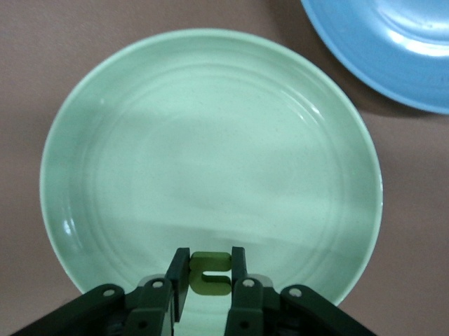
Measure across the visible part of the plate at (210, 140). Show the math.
Physical span: about 18.6 cm
Edges: (42, 155), (380, 172)
Apparent span = sqrt((380 - 42)^2 + (172 - 155)^2) = 338 px
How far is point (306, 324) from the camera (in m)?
0.098
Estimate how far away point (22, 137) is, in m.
0.181
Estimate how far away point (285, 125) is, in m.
0.163
